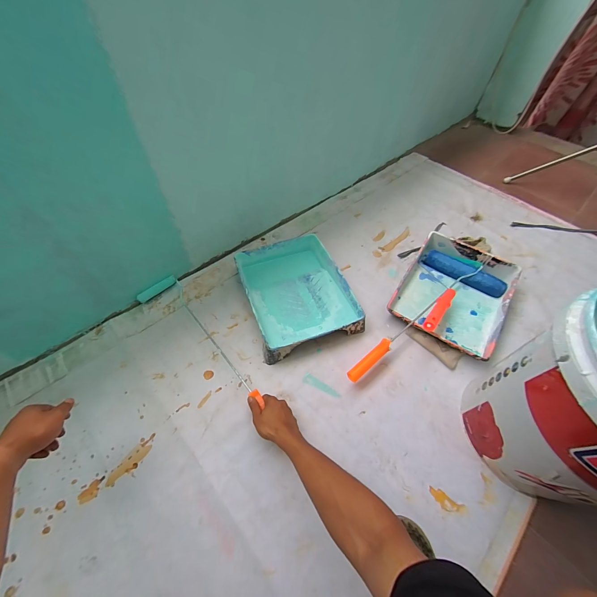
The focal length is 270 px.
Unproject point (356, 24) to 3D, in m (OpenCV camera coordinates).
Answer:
(0.148, -0.695, 0.689)

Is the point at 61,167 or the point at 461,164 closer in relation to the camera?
the point at 61,167

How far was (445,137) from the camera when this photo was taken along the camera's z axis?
4.298 ft

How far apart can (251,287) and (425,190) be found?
0.822 metres

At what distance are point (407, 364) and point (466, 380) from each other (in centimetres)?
14.1

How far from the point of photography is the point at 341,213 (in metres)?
1.022

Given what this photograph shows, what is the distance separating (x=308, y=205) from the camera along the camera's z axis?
1004 millimetres

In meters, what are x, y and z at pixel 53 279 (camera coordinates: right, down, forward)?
(-0.527, -0.040, 0.584)

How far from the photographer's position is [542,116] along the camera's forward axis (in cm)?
140.7

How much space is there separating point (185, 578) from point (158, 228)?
0.695 metres

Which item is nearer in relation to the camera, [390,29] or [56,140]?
[56,140]

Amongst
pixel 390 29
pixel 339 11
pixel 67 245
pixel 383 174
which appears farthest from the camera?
pixel 383 174

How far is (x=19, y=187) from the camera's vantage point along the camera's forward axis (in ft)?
1.519

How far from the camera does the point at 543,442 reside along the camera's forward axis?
1.380ft

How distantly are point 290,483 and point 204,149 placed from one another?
764 mm

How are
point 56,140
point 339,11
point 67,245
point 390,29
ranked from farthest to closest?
1. point 390,29
2. point 339,11
3. point 67,245
4. point 56,140

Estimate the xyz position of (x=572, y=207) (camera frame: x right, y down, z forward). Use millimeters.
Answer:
(1048, -348, 1038)

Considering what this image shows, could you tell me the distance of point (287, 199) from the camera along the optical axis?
0.928 meters

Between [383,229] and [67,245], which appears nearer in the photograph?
[67,245]

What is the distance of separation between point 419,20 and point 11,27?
100.1 centimetres

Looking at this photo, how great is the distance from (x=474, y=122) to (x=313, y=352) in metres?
1.486

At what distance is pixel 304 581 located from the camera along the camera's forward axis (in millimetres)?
463

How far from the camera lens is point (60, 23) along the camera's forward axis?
1.275 feet
